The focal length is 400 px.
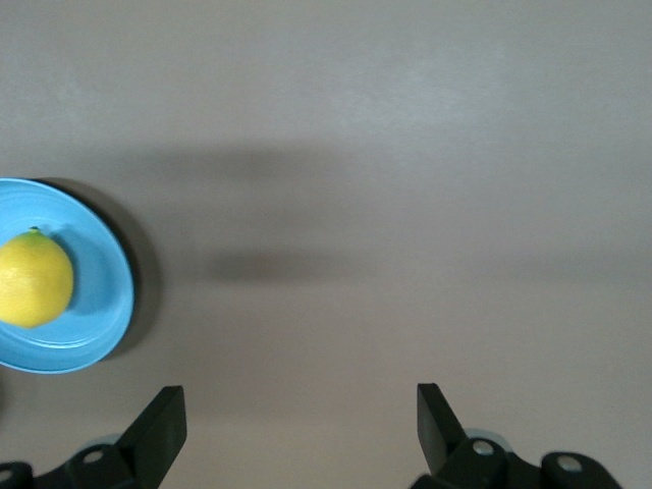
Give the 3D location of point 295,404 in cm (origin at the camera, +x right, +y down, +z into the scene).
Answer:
(-3.6, 17.5, 43.4)

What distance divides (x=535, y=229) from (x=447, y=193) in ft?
0.305

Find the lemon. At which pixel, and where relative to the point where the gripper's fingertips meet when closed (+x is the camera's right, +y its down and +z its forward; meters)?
[35, 280], offset (-0.243, -0.030, 0.174)

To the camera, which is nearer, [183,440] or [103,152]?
[183,440]

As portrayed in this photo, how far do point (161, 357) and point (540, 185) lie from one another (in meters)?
0.418

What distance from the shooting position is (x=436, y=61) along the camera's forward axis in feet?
1.102

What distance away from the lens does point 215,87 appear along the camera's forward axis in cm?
34.6

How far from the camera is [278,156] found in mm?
361

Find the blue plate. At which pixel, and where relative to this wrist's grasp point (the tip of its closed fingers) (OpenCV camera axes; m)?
(106, 305), offset (-0.214, 0.000, 0.232)

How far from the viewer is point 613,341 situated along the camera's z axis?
0.404m

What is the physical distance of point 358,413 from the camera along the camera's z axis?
1.426ft

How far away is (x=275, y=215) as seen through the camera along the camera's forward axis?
14.80 inches

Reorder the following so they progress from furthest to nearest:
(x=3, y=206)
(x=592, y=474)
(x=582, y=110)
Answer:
(x=3, y=206) → (x=582, y=110) → (x=592, y=474)

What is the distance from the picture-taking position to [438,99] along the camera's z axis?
344mm

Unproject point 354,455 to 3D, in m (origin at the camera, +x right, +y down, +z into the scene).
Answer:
(0.030, 0.241, 0.451)

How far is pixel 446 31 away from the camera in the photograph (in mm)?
329

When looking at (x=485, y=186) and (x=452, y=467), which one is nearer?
(x=452, y=467)

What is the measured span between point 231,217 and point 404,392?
0.855 ft

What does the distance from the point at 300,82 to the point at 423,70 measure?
10.7 centimetres
